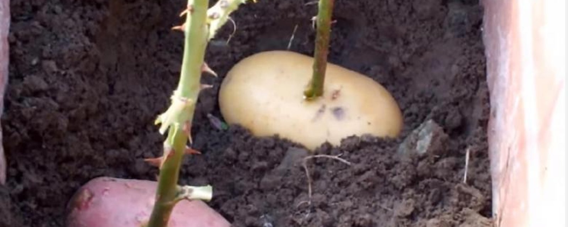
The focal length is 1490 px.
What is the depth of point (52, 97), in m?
0.717
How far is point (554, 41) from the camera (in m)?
0.641
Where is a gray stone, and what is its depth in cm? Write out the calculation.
Pixel: (425, 140)
Edge pixels: (398, 149), (447, 134)
Size in pixels = sqrt((447 - 398)^2 + (149 - 134)^2) = 51 px
Actual size ≈ 2.6 cm
Depth = focal length * actual size / size in pixels = 1490 * 2.6 / 51 = 76.0 cm
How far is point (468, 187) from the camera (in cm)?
73.5
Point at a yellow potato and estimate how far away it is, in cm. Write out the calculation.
Pixel: (298, 117)
Edge pixels: (221, 88), (402, 117)
Size in pixels = sqrt((402 - 221)^2 + (117 - 88)^2) = 183 px
Actual size ≈ 9.6 cm
Depth = focal length * actual size / size in pixels = 1490 * 9.6 / 183 = 78.2 cm
